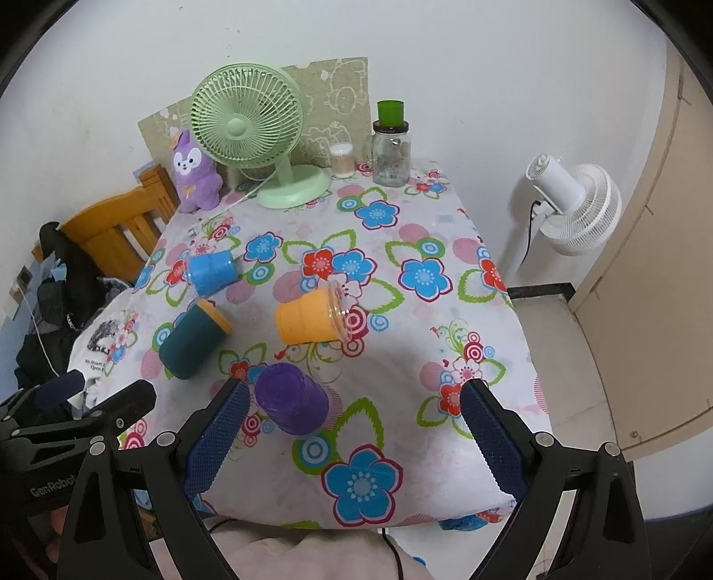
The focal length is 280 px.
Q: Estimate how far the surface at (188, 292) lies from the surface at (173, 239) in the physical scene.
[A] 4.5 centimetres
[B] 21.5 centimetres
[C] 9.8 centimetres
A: [B] 21.5 centimetres
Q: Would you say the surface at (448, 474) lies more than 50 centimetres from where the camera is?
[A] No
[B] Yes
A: [A] No
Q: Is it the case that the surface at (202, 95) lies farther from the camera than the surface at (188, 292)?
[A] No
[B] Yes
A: [A] No
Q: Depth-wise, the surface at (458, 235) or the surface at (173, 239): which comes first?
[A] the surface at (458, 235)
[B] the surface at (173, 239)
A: [A] the surface at (458, 235)
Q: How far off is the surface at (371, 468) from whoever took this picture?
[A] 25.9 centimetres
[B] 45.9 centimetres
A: [A] 25.9 centimetres
